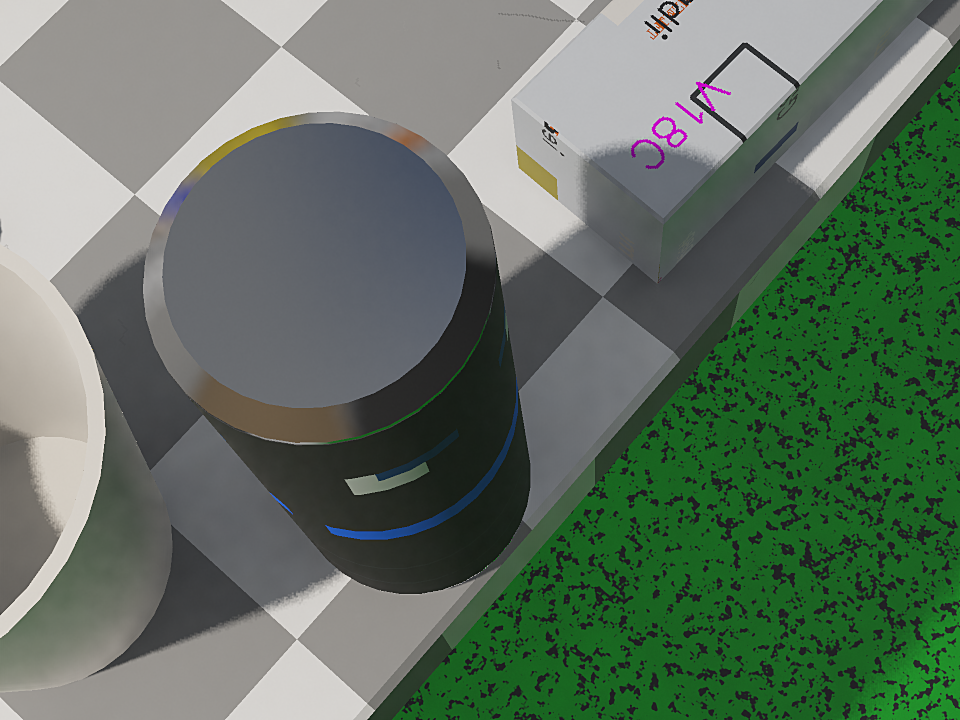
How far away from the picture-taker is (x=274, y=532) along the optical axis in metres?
0.352

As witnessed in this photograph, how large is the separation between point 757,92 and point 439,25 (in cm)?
9.2

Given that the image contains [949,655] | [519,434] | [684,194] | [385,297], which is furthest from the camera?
[949,655]

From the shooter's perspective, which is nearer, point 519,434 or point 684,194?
point 519,434

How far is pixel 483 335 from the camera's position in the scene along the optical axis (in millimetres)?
227

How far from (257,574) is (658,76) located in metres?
0.143

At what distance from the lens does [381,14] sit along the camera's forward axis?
1.289 ft

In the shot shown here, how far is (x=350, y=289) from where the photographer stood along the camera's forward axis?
225 mm

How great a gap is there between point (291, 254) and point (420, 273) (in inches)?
0.76

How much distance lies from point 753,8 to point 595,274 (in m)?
0.070

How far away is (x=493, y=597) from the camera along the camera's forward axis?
367 millimetres

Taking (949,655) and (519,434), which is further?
(949,655)

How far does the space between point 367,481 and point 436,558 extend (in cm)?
6.9

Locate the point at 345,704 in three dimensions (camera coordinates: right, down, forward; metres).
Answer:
(-0.029, 0.075, 0.339)

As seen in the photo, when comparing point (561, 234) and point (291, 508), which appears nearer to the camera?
point (291, 508)

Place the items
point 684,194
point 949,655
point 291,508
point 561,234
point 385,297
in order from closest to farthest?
point 385,297 < point 291,508 < point 684,194 < point 561,234 < point 949,655

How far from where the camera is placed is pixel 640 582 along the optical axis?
3.588ft

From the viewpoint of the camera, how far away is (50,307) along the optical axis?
10.71 inches

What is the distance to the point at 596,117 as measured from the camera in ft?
1.111

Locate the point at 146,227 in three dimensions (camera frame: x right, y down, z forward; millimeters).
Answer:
(-82, -32, 379)

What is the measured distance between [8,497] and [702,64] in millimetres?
185

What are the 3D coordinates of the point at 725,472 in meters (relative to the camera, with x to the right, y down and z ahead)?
(0.177, 0.081, 1.114)

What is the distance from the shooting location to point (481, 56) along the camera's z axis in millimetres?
387
